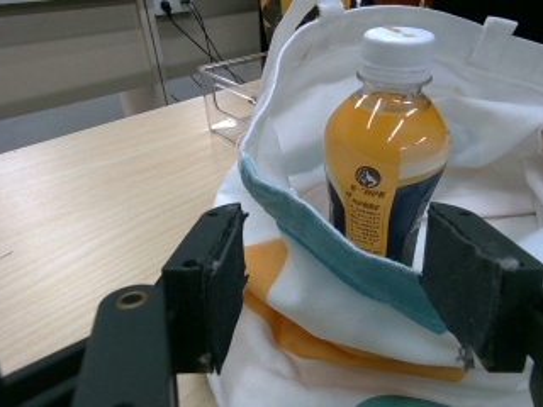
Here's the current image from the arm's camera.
Q: Work out which of the spot at pixel (x=107, y=228) and the spot at pixel (x=430, y=107) is closer to the camera.
A: spot at pixel (x=430, y=107)
Q: Work out which of the spot at pixel (x=277, y=382) and the spot at pixel (x=204, y=80) is closer to the camera.
A: spot at pixel (x=277, y=382)
Q: Work out which of the spot at pixel (x=60, y=309) and the spot at pixel (x=363, y=183) is closer to the camera.
A: spot at pixel (x=363, y=183)
Q: Distance of the spot at pixel (x=5, y=285) from the lens? I need it in cm. Digits only.
A: 27.7
Q: Estimate the distance that separates the spot at pixel (x=204, y=80) and the spot at pixel (x=60, y=309). I need it in cm. Digits only.
A: 27.6
